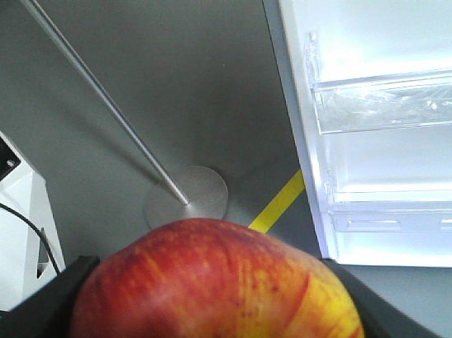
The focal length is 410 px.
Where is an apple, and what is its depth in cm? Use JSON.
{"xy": [208, 307], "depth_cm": 8.1}
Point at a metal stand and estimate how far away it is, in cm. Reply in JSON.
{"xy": [202, 202], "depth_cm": 125.9}
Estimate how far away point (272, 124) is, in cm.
138.1
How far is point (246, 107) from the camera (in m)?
1.46
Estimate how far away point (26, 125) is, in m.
1.84
